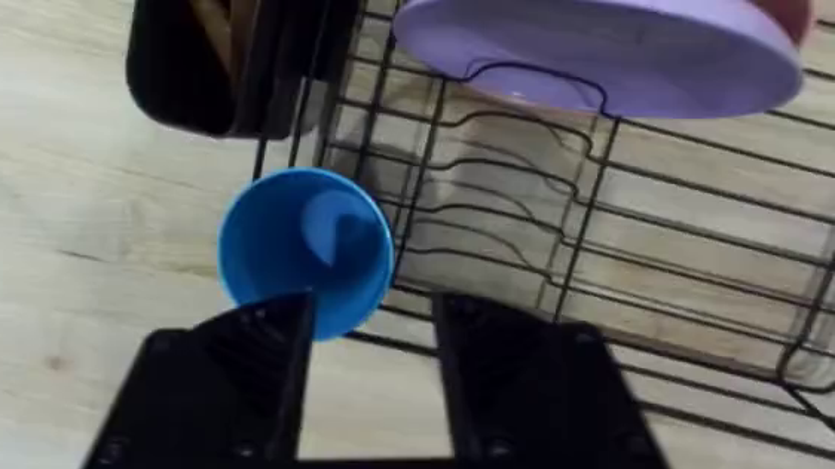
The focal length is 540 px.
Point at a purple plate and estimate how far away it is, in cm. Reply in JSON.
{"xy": [688, 58], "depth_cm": 26.2}
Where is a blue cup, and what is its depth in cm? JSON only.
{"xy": [305, 239], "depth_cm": 30.4}
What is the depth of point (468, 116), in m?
0.353
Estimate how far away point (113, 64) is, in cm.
36.3
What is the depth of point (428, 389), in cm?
39.0
